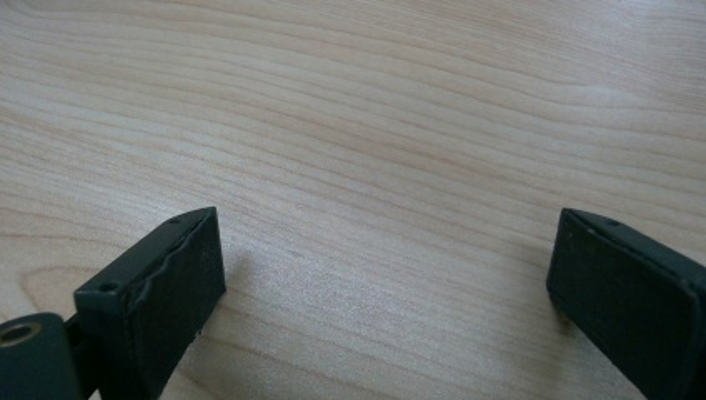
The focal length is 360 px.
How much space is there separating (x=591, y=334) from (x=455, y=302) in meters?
0.030

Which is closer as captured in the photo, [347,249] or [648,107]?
[347,249]

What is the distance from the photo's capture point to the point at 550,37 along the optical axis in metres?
0.141

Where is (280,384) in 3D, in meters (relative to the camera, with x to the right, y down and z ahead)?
(-0.017, 0.044, 0.086)

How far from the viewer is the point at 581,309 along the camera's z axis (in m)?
0.077

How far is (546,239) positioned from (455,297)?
0.033 meters

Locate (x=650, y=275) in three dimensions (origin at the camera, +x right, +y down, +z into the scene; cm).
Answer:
(5.1, 1.3, 6.1)

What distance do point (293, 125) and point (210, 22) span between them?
2.61 inches

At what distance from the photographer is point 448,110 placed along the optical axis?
125 mm

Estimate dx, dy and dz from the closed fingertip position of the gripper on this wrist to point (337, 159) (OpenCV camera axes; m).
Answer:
(-0.014, -0.019, 0.003)

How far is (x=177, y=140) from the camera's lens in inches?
4.70

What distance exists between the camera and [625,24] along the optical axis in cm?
14.5

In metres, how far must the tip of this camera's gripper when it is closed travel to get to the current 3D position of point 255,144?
0.048

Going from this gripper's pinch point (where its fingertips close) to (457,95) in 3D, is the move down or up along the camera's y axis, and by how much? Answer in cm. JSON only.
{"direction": "up", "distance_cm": 4.3}

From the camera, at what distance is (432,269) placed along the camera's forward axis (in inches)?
3.88

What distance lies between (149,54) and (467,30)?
12.5 centimetres

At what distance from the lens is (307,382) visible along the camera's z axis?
0.086 meters

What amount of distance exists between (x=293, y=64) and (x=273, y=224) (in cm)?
6.6

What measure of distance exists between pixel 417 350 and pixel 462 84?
9.2cm

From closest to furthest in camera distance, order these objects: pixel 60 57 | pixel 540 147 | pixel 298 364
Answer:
pixel 298 364 < pixel 540 147 < pixel 60 57

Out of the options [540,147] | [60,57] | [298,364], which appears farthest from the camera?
[60,57]

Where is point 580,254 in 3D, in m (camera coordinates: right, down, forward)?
(0.049, 0.012, 0.077)

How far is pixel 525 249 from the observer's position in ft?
0.331

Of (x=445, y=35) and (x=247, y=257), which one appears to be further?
(x=445, y=35)

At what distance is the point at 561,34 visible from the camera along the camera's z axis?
0.142 metres

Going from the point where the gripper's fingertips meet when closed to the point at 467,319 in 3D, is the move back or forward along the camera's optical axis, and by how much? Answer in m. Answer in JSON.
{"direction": "back", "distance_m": 0.020}
